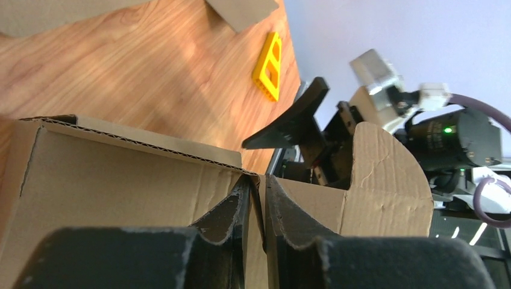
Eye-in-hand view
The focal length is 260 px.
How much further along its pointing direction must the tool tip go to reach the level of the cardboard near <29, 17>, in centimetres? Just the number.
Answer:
9.1
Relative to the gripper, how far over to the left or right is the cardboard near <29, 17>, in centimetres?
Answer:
left: 15.0
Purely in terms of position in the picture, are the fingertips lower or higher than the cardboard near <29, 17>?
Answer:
lower
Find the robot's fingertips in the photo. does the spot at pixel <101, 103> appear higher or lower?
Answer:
higher
